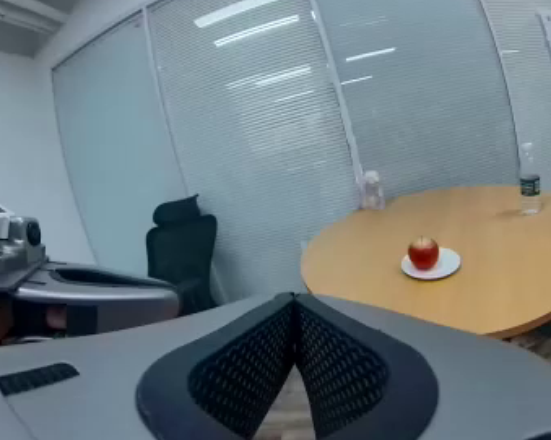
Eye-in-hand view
1. Estimate depth: the apple at pixel 423,254. (in millimetres) A rough figure will do. Don't use digits.
five hundred thirty-eight millimetres
2. Q: distance between point 342,319 and the apple at pixel 423,254 (millimetres)? A rough figure will do. Don't use digits.
five hundred fifty-six millimetres
3. Distance of point 342,319 from the lens (millimetres)? A rough figure will do. Don't use digits.
ninety-three millimetres
4. Does the camera see point 327,31 at a greater distance than point 488,203?
yes
5. What's the distance from my viewpoint to point 264,286 (millimetres)? A rough figure will do. Don't use digits.
one thousand six hundred five millimetres
6. how far is it point 358,20 to point 137,216
(in millimetres) A rough figure will do. Don't use digits.
one thousand eight hundred eighty millimetres
